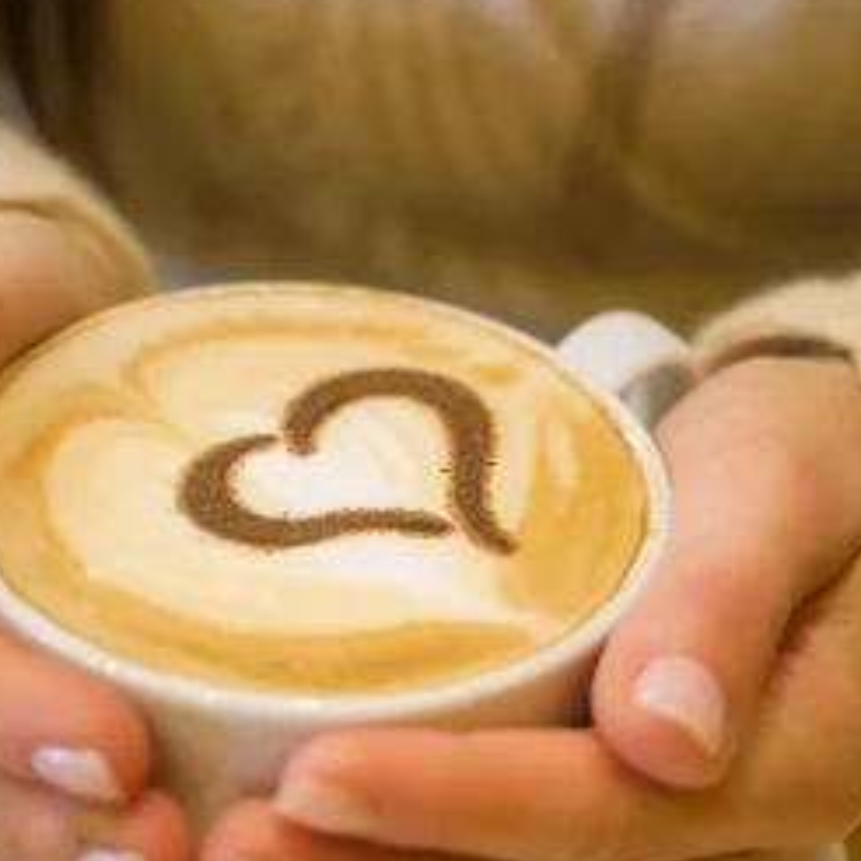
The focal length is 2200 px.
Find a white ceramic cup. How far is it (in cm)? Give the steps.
Position in the image: (274, 726)
Edge pixels: (141, 712), (666, 488)
Span in pixels = √((666 − 141)² + (712 − 488)²) = 571 px
Actual span ≈ 7.4 cm
Distance = focal length × actual span / span in pixels = 2200 × 7.4 / 571 = 28.5 cm
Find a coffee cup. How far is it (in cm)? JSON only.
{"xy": [316, 516], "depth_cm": 31.8}
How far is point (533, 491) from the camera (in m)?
0.325
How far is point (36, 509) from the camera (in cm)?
31.0
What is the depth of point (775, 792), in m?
0.305
